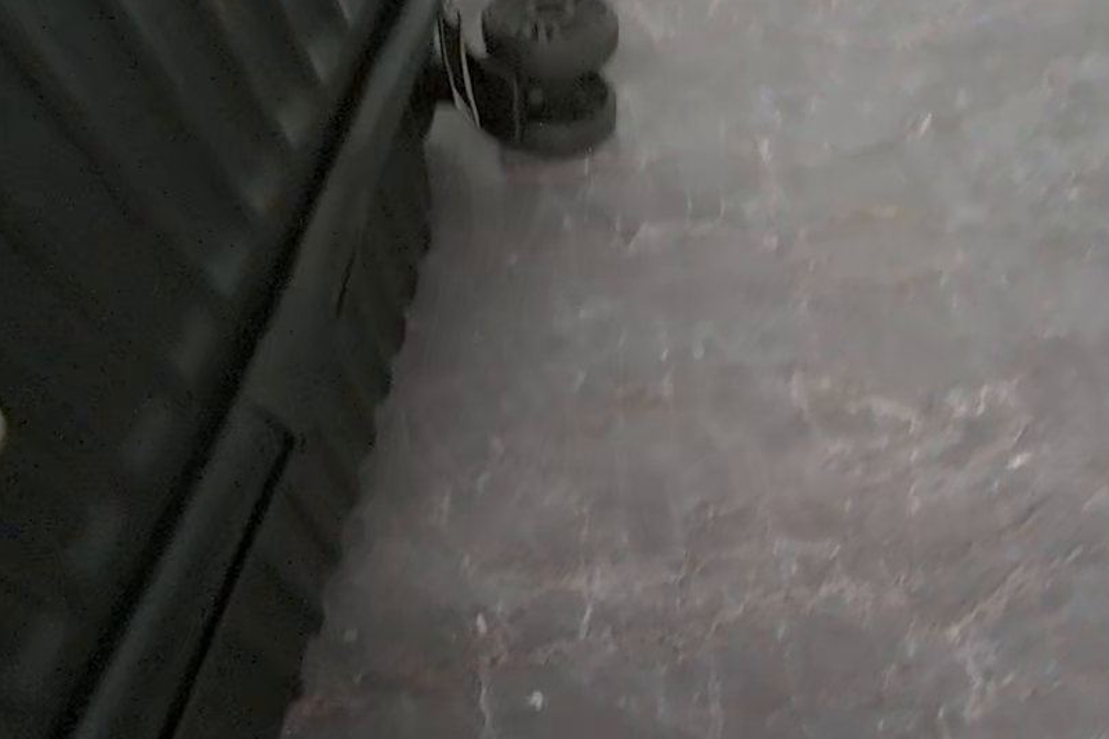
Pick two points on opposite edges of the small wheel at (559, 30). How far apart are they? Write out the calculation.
True size ≈ 5.4 cm
Opposite edges: (482, 30), (618, 30)
Size in pixels = 618 - 482 = 136 px
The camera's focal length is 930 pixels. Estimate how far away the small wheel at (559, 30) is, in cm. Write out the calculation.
Distance = focal length · true size / size in pixels = 930 · 5.4 / 136 = 36.9 cm
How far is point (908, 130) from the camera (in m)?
0.391
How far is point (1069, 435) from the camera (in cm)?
32.3
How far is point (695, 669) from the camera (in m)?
0.288
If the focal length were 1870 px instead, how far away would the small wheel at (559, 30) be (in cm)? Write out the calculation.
Distance = focal length · true size / size in pixels = 1870 · 5.4 / 136 = 74.2 cm
